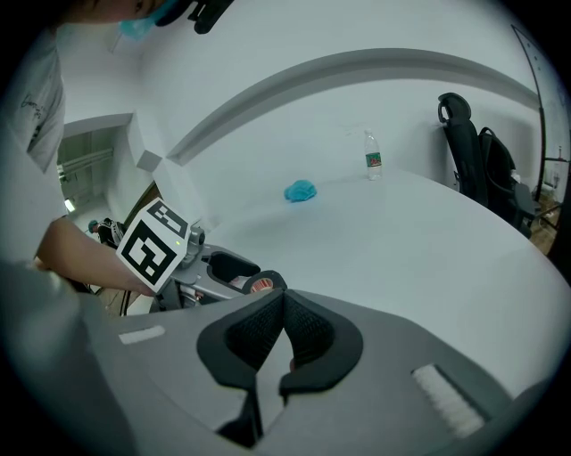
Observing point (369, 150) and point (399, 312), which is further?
point (369, 150)

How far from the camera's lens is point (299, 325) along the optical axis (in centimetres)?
7.6

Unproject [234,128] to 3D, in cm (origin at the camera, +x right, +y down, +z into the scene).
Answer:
(-38.8, -73.4, 84.4)

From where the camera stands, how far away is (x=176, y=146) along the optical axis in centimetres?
90.6

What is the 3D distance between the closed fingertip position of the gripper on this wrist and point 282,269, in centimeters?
14.2

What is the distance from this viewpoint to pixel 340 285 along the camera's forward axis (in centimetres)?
17.4

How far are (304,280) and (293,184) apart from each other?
49.7 centimetres

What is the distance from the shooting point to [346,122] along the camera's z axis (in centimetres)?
66.2

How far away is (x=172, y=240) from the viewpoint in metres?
0.12

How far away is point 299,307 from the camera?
0.08m

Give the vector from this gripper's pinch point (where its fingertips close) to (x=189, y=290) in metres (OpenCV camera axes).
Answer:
(-0.107, 0.023, 0.024)

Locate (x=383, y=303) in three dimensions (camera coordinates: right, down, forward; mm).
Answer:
(115, 91, 127)

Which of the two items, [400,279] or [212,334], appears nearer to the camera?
[212,334]

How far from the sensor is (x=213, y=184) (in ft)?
3.70

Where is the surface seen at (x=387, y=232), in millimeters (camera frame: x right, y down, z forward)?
(199, 11, 228)

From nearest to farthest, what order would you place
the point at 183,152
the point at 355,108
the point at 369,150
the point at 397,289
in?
the point at 397,289 < the point at 369,150 < the point at 355,108 < the point at 183,152

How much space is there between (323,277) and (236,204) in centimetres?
111.4

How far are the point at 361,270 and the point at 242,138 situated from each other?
3.561 ft

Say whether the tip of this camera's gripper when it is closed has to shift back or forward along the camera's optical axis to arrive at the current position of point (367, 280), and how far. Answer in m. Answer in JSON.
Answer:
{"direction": "forward", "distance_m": 0.056}

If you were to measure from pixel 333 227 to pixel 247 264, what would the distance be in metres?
0.21

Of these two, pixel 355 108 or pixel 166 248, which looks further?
pixel 355 108

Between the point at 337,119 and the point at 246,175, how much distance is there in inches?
29.66

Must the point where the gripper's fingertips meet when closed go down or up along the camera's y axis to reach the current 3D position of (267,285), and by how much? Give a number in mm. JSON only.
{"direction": "down", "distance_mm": 38}

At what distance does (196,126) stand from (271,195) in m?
0.81

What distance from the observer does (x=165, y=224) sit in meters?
0.12

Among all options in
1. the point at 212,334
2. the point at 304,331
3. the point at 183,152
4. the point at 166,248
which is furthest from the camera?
the point at 183,152

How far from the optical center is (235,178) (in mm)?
1039
